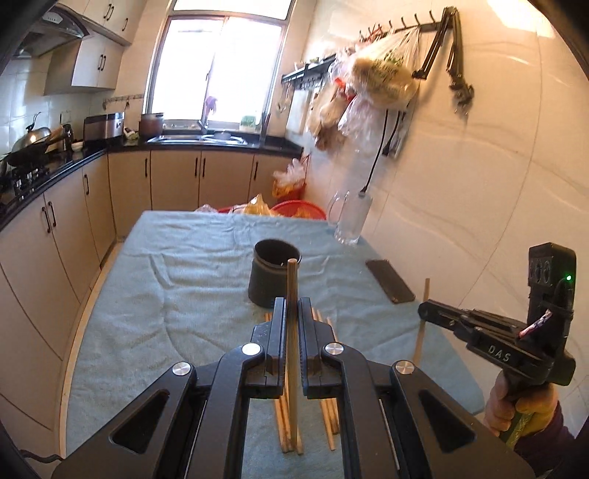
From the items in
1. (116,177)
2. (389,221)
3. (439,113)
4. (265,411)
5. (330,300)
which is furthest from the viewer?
(116,177)

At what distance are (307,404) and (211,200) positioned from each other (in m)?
1.535

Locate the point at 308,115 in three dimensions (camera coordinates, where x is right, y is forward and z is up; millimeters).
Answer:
(110, 1410, 919)

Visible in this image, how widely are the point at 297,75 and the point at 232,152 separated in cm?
74.3

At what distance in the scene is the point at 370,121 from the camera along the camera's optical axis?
75.4 centimetres

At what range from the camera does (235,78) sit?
159.0cm

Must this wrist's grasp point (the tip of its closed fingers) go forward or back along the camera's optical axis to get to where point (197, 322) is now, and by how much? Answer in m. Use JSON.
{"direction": "forward", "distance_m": 0.200}

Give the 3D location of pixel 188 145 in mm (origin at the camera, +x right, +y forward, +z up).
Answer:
(-691, 1277, 658)

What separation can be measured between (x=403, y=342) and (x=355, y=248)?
0.339m

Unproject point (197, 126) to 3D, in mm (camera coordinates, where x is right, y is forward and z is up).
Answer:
(-846, 1681, 1053)

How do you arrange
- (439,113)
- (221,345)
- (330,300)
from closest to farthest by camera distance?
(221,345)
(330,300)
(439,113)

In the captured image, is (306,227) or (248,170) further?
(248,170)

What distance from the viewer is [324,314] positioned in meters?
0.416

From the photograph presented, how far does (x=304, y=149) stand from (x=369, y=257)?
3.690 ft

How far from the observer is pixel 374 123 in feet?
2.458

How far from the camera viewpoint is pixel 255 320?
0.369m

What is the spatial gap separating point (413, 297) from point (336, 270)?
0.211 metres

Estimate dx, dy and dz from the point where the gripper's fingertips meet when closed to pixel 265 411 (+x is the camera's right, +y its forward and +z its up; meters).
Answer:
(-0.035, 0.103, -0.179)

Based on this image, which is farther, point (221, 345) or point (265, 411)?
point (221, 345)

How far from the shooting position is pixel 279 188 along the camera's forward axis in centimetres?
142.5

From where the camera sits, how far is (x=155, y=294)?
34.9 centimetres

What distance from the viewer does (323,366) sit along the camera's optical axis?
71 mm

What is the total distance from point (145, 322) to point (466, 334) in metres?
0.413

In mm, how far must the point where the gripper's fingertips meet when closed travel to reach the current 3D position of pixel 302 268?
393

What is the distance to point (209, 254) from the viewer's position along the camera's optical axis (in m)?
0.490

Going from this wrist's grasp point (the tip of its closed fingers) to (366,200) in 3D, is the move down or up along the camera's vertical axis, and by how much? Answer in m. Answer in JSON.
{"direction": "up", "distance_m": 0.162}

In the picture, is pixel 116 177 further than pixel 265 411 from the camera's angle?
Yes
